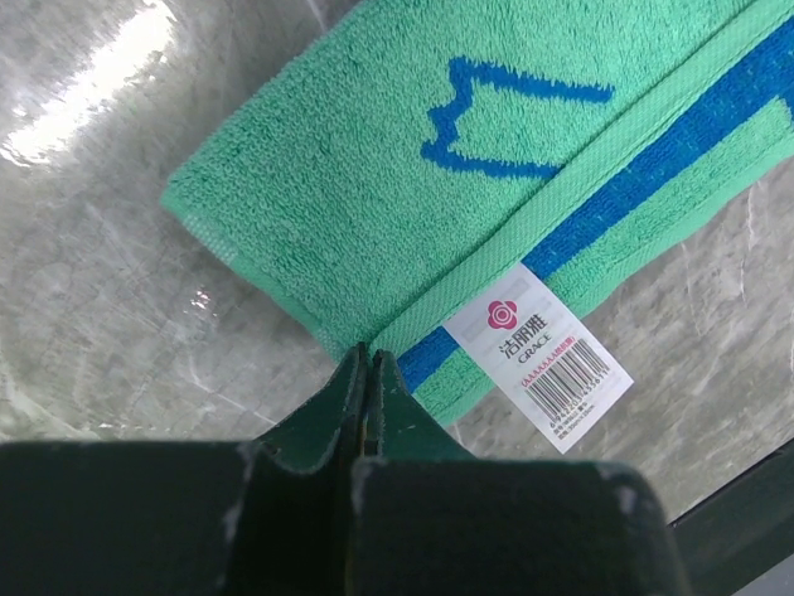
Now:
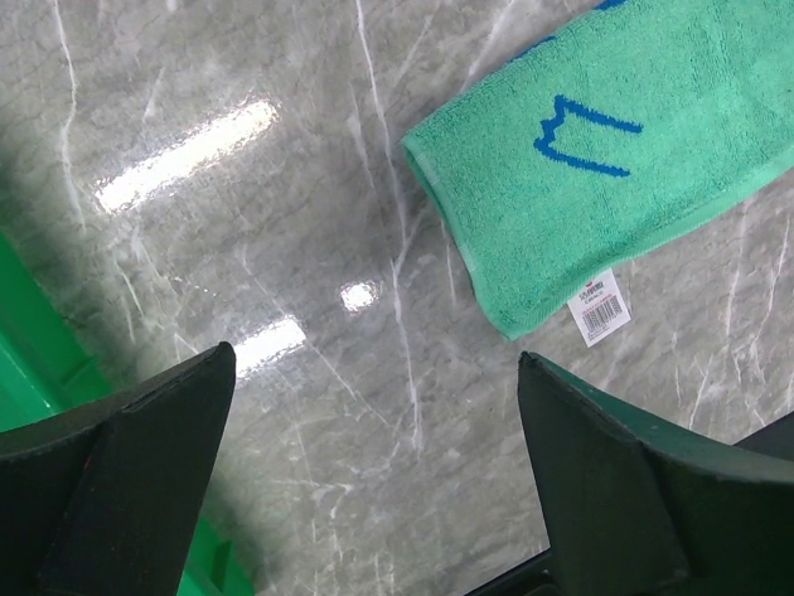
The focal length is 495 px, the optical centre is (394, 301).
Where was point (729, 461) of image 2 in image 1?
on the gripper
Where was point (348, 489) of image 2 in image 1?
hidden
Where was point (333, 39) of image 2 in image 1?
out of view
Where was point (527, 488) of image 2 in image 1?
hidden
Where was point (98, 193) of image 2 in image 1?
out of view
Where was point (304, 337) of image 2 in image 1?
hidden
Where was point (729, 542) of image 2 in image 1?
on the gripper
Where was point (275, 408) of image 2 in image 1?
hidden
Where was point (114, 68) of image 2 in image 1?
out of view
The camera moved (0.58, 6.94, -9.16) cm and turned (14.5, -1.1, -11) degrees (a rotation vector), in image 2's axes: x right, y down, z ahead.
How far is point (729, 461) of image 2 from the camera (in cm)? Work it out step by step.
Match in image 1: it moves with the camera, so can't triangulate
Depth by eye ≈ 7.1 cm
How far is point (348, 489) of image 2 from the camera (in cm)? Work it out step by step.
Match in image 1: hidden, so can't triangulate
Depth by eye ≈ 28.5 cm
